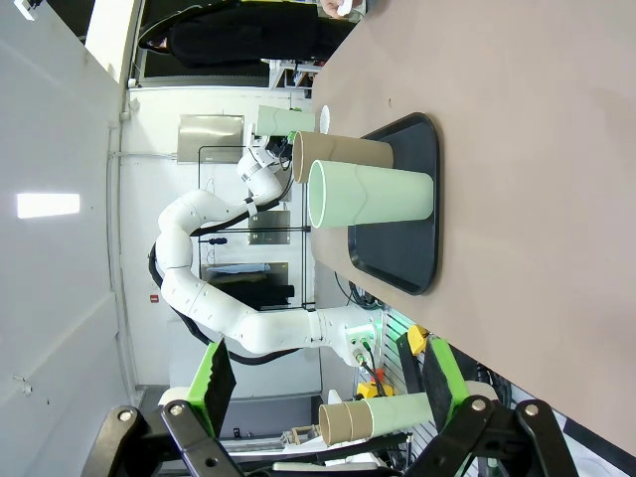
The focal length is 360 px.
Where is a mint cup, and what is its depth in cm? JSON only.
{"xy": [350, 194], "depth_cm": 42.4}
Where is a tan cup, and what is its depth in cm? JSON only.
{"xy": [312, 146], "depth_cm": 53.8}
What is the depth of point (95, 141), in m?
3.11
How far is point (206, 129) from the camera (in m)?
4.08
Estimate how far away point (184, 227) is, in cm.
108.0
